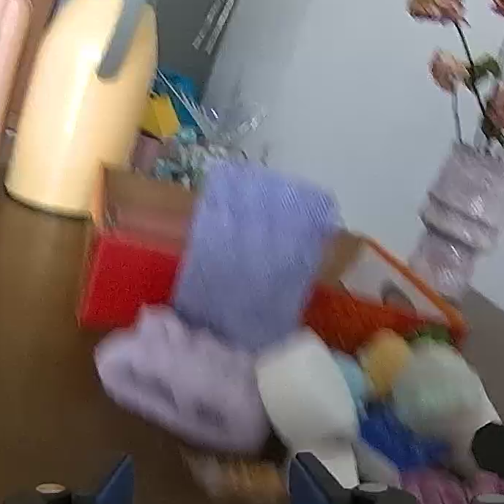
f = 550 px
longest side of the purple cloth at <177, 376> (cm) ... 10.4
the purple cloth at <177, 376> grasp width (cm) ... 5.8
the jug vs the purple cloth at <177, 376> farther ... jug
